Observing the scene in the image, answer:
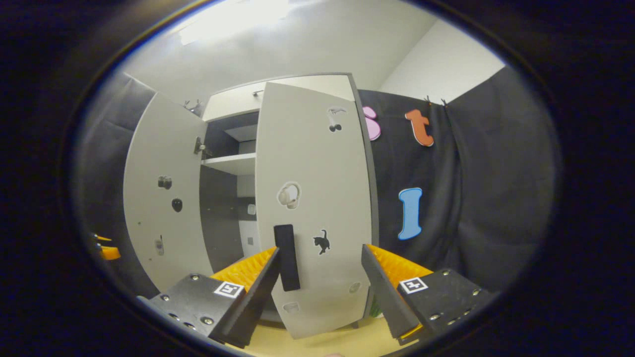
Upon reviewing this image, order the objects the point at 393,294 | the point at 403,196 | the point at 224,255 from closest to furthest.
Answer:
the point at 393,294 < the point at 224,255 < the point at 403,196

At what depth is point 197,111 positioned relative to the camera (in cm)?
74.1

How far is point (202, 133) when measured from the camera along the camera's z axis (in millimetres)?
381

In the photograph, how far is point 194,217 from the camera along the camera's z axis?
34.0cm

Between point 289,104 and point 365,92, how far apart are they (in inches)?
28.91

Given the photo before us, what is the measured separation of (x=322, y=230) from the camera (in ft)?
0.996

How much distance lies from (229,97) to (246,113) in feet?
0.402

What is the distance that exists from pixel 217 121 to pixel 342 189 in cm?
46.5

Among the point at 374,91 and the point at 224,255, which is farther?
the point at 374,91

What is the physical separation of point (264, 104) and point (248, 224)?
577 mm

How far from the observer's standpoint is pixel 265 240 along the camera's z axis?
24.7 cm

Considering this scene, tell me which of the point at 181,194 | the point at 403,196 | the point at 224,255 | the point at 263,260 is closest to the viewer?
the point at 263,260

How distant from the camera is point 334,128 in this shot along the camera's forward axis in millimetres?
347

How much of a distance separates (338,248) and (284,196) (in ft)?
0.571

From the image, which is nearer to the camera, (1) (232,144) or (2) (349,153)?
(2) (349,153)

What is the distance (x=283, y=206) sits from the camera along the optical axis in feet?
0.898

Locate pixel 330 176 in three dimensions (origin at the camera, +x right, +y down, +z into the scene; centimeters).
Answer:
(2.6, -1.4, 32.7)

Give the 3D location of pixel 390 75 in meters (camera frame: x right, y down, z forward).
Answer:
(1.005, -1.696, 1.560)

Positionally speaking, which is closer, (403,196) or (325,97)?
(325,97)

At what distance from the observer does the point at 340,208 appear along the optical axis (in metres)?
0.329

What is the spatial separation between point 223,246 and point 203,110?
1.844 ft

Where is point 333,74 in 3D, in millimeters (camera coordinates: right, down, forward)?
(54, -424, 431)

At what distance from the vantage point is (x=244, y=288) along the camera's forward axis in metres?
0.069
